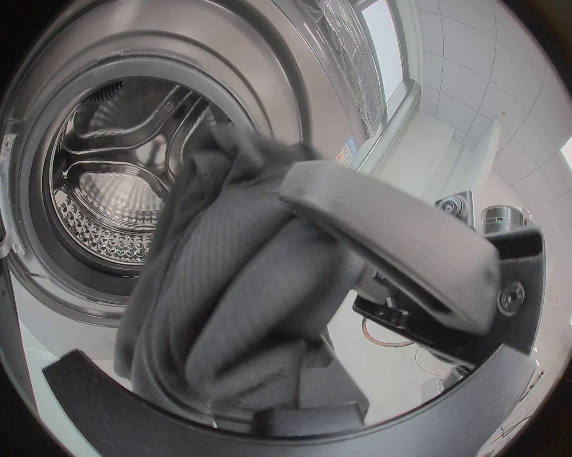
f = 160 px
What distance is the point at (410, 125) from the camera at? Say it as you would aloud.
Five feet
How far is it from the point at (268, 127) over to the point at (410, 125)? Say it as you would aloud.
Nine feet
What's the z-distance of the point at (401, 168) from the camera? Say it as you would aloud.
Six feet
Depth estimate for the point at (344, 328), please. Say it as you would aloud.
Three feet
